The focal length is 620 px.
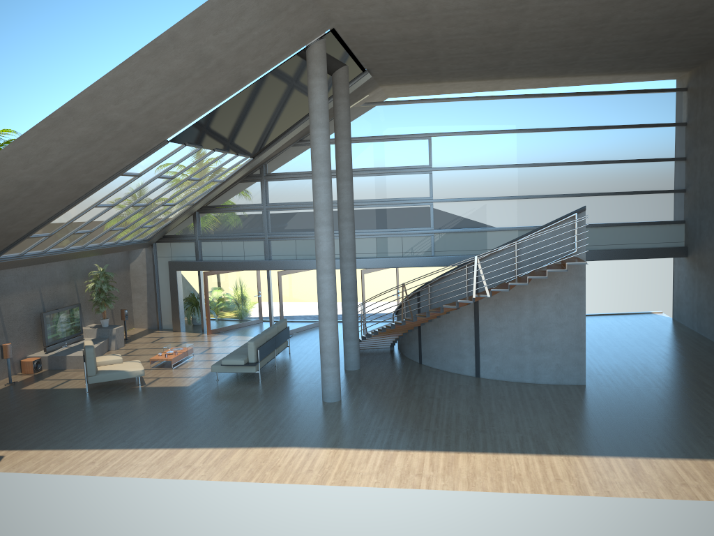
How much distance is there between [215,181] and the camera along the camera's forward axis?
17117 mm

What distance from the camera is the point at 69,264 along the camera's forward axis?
17.5m

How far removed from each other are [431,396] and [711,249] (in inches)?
352

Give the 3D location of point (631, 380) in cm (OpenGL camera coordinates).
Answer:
(568, -233, -1280)

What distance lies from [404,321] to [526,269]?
8.97 feet

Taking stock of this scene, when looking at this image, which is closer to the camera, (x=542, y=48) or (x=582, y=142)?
(x=542, y=48)

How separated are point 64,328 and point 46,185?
6.77 meters

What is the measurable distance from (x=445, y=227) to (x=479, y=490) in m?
10.5

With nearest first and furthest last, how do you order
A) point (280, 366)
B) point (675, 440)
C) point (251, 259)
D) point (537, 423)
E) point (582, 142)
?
1. point (675, 440)
2. point (537, 423)
3. point (280, 366)
4. point (582, 142)
5. point (251, 259)

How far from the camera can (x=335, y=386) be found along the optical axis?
39.9 ft

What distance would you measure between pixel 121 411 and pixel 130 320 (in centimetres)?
901

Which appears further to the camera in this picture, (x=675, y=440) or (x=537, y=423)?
(x=537, y=423)

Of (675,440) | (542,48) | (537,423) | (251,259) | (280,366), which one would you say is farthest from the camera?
(251,259)

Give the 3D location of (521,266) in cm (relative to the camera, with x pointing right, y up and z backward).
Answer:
(338, 2, -1269)

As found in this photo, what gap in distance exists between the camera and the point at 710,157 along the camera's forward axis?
1576cm

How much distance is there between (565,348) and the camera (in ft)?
41.3

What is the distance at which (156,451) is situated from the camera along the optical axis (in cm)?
1001

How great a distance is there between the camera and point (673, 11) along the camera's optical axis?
37.1 ft

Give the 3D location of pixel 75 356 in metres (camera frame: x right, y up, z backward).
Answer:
(-7.07, -2.22, -15.53)

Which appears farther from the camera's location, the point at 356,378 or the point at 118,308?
the point at 118,308

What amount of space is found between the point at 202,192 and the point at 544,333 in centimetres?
1024

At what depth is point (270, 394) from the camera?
12.8 metres

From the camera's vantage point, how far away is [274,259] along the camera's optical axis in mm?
18583
